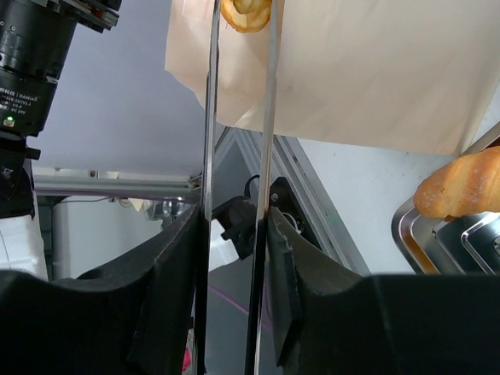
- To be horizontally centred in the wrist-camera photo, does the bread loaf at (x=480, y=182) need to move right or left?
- left
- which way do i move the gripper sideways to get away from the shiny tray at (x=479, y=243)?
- left
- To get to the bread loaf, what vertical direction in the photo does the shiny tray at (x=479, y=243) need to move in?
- up
